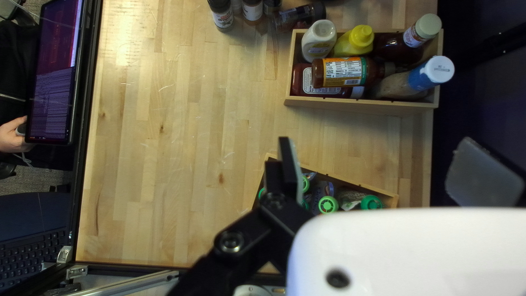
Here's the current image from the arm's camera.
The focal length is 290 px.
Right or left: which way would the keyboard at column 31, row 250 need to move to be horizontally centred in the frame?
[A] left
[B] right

[B]

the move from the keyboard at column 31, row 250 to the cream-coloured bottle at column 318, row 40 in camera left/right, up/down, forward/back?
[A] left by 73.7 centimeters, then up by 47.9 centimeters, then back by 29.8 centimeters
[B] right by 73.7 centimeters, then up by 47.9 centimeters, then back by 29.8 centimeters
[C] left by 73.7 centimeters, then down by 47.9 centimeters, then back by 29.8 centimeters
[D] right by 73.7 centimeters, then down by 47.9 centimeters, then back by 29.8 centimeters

[B]

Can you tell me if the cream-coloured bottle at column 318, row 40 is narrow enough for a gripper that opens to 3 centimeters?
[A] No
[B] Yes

[A]

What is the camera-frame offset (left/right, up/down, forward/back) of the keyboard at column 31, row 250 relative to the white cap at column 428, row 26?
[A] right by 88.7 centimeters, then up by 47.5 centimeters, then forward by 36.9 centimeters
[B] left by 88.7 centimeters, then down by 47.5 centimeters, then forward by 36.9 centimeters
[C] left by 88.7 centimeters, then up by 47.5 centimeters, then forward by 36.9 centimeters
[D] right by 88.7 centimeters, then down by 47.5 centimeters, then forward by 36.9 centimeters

[B]

